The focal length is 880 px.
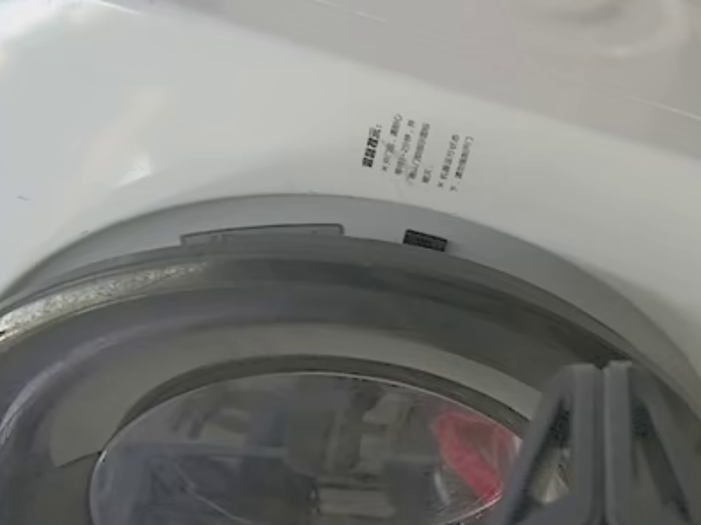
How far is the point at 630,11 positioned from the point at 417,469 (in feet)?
1.12

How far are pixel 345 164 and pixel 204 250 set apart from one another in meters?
0.07

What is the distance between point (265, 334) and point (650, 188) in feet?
0.61

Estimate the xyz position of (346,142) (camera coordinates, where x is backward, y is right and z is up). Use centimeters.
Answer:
(-38.7, 0.0, 5.2)

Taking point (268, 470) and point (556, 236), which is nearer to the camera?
point (556, 236)

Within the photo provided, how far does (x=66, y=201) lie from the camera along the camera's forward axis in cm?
43.0

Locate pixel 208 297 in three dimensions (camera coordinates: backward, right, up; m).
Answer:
(-0.389, -0.057, -0.014)

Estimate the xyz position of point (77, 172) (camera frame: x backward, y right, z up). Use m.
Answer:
(-0.420, -0.116, 0.040)

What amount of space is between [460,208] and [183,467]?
0.28 meters

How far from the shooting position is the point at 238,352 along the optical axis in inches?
17.05

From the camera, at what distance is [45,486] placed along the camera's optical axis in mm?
511

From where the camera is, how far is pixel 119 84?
391mm

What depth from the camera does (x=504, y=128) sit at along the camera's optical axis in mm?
368

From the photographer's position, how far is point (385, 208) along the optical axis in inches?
15.74

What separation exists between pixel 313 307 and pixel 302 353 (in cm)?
4.1

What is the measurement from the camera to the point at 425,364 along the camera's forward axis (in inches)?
15.59

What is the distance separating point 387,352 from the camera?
1.304ft

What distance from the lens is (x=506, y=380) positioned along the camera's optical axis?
0.39 m

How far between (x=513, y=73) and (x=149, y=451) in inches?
12.27
